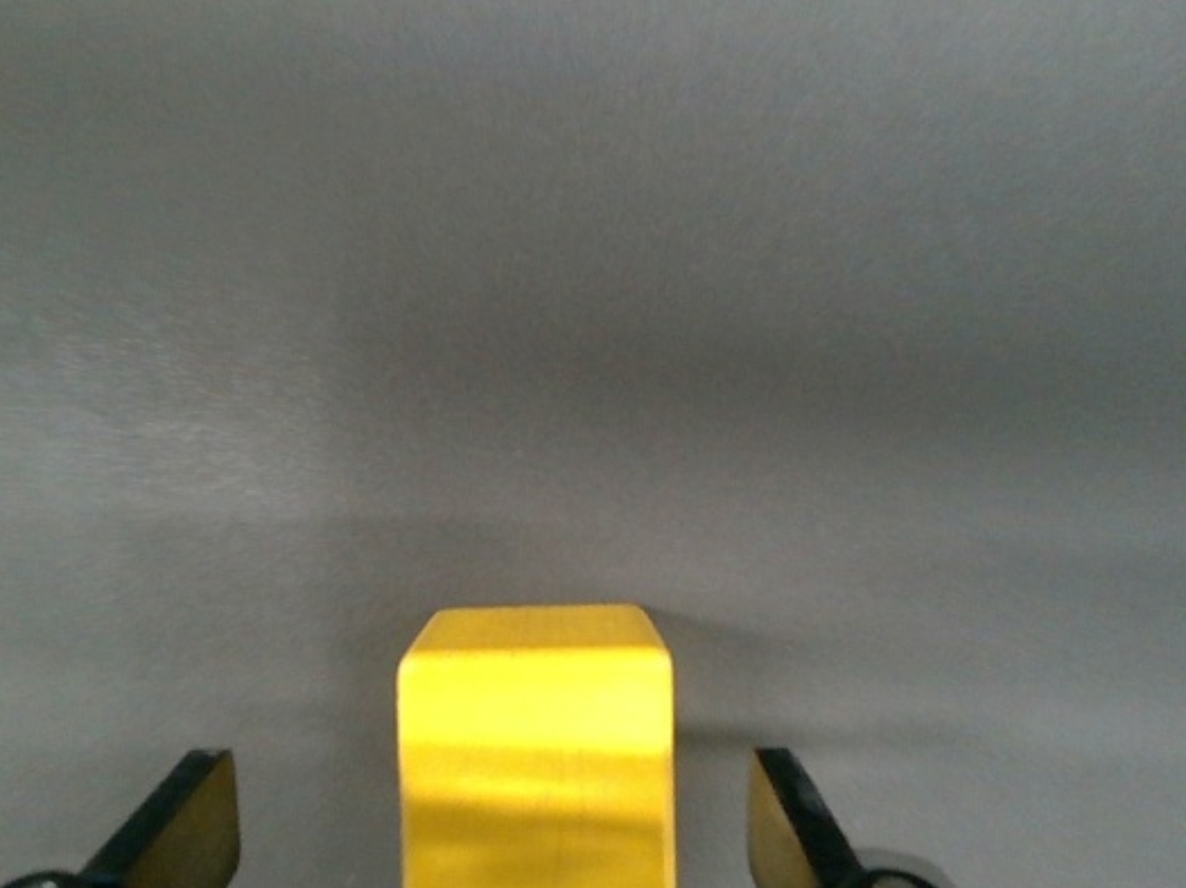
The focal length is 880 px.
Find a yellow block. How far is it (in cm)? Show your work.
Position in the image: (534, 710)
Endpoints: (400, 763), (672, 763)
Size in the image = 672 - 400 = 272 px
Physical size ~ 4.6 cm
Distance = focal length * physical size / size in the image = 880 * 4.6 / 272 = 14.9 cm
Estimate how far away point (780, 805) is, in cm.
12.9
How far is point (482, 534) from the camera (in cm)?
19.4
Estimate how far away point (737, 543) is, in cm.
19.4
